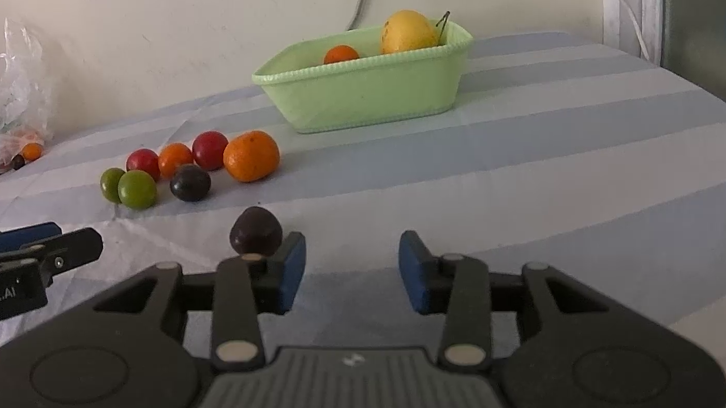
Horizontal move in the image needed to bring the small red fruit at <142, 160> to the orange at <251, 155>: right.
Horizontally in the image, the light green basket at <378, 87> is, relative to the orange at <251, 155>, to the right.
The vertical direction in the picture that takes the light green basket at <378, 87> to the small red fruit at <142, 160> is down.
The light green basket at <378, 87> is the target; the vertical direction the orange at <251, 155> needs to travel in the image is up.
